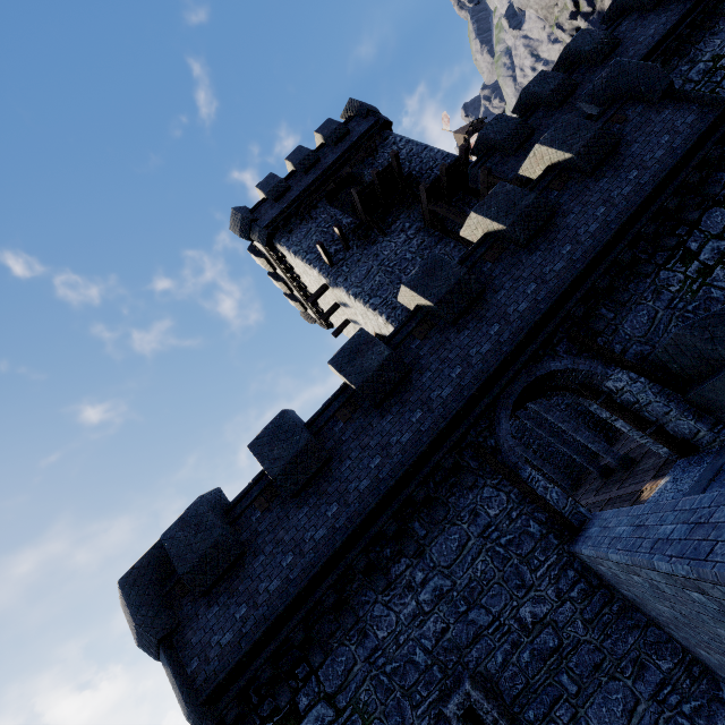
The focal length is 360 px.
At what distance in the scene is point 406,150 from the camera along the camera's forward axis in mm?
20656

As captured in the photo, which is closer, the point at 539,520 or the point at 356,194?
the point at 539,520

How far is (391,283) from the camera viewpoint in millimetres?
17109

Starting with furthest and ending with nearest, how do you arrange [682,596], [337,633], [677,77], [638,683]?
[677,77], [337,633], [638,683], [682,596]

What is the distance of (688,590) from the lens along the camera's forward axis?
3490mm

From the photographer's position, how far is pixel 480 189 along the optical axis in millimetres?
15828

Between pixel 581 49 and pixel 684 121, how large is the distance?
9026mm

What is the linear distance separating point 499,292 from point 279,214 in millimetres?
15402

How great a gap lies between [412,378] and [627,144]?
9302 mm

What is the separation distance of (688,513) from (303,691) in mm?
8128

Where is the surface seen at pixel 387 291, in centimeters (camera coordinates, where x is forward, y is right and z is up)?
(1697, 119, 331)

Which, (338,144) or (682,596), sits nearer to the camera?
(682,596)

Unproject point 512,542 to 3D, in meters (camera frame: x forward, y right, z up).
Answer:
(7.73, 3.20, -3.83)

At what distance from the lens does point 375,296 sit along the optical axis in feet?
56.0

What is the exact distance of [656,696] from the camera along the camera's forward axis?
6.23 metres

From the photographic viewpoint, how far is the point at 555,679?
668cm

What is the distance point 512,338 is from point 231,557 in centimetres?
859

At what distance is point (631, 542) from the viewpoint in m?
4.61

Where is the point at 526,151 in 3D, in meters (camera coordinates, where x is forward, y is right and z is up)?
(15.09, 6.81, 8.79)

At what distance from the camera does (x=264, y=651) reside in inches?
309

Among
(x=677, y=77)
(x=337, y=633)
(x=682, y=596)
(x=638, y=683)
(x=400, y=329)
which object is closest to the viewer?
(x=682, y=596)

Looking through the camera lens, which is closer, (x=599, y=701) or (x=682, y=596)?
(x=682, y=596)

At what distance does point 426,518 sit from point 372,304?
35.2 feet
